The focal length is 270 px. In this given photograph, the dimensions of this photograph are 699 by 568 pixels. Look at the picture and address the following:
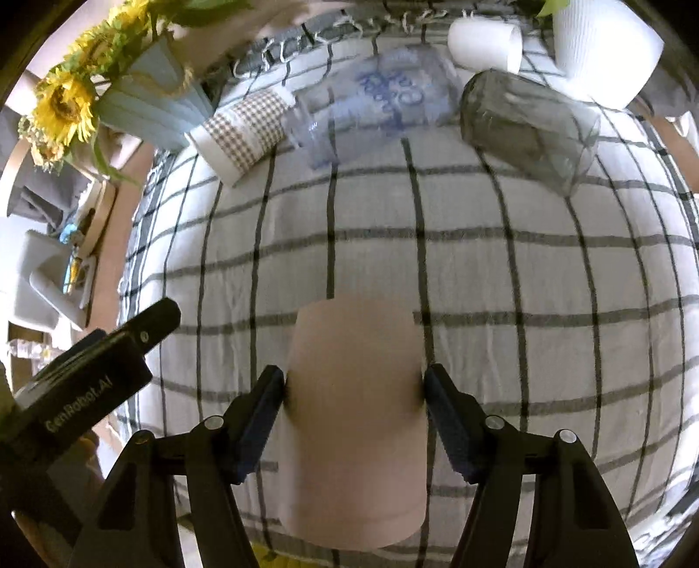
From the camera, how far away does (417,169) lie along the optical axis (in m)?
0.170

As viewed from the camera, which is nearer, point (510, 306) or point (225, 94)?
point (510, 306)

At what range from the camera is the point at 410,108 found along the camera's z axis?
0.134 metres

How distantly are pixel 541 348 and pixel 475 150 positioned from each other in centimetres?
14.3

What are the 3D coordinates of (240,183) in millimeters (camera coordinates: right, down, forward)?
(-105, -107, 216)

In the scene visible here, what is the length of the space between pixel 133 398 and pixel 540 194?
42.9 cm

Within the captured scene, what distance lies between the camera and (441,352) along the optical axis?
143 millimetres

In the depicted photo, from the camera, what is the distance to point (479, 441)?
0.207 ft

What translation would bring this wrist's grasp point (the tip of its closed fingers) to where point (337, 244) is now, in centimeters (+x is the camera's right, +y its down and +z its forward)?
(-1.1, -7.2, 4.5)

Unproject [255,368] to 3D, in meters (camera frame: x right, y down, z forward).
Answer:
(-0.068, 0.048, 0.174)

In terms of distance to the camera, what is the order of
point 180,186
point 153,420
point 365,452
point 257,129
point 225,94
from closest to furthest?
point 365,452
point 257,129
point 153,420
point 180,186
point 225,94

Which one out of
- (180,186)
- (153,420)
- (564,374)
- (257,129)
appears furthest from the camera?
(180,186)

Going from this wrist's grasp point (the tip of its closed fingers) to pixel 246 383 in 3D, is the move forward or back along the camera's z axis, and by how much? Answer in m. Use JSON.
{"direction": "forward", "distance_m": 0.044}

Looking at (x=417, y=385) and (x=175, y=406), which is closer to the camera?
(x=417, y=385)

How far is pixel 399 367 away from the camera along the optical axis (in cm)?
8.8

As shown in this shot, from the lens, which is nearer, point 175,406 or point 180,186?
point 175,406

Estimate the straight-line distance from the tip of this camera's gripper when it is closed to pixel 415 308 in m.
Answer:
0.052

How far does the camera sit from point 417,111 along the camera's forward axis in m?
0.136

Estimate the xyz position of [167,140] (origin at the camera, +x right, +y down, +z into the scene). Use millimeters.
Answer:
(-253, -216, 253)

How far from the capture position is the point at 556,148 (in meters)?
0.141

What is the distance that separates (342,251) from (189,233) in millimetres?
165

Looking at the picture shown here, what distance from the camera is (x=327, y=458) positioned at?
0.250 feet

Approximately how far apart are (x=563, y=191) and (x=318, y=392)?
201 millimetres

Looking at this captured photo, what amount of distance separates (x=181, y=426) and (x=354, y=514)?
0.200 metres

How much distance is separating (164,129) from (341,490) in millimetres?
404

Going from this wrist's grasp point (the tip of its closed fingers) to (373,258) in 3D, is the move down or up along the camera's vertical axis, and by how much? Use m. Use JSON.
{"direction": "up", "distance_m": 0.062}

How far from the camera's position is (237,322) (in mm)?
185
